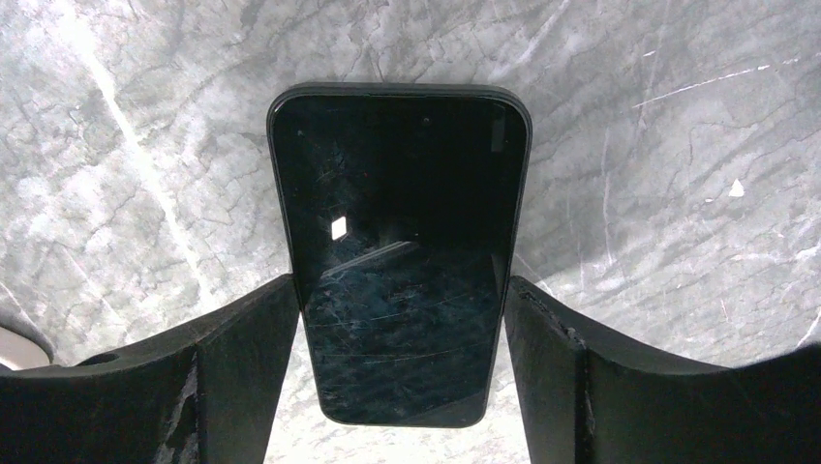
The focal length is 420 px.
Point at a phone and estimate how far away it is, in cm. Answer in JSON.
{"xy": [400, 157], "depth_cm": 11.8}
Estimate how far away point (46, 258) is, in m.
0.148
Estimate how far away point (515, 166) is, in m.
0.118
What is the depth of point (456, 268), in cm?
13.7
